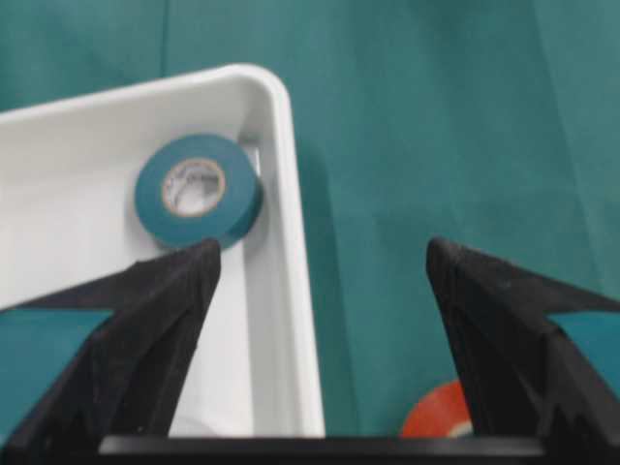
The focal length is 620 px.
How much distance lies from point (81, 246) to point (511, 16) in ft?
0.962

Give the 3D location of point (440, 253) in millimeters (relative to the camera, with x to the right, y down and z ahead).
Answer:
(34, 6, 149)

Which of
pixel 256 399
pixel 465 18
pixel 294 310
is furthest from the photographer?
pixel 465 18

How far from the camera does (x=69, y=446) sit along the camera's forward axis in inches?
3.47

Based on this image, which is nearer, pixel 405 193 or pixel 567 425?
pixel 567 425

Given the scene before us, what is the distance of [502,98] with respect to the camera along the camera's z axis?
35.4 centimetres

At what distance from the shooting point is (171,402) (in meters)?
0.134

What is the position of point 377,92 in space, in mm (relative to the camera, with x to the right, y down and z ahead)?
(46, -82, 371)

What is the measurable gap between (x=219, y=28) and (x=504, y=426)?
35.3 cm

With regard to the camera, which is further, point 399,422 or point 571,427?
point 399,422

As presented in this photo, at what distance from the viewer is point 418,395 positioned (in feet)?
0.982

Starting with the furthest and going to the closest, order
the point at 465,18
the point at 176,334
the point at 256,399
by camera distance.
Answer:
the point at 465,18 → the point at 256,399 → the point at 176,334

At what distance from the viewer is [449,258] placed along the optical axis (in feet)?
0.466

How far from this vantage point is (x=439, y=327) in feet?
1.018

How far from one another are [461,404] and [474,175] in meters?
0.126

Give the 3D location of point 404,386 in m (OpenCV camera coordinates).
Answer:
(0.050, 0.077, 0.302)

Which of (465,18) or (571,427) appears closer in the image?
(571,427)

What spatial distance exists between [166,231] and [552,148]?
216mm

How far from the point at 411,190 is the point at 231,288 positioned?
11.3 cm

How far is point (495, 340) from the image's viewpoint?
0.115 meters

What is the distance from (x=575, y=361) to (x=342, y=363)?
0.229 meters

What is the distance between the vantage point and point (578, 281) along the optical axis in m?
0.307

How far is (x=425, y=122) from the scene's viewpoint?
1.171 feet
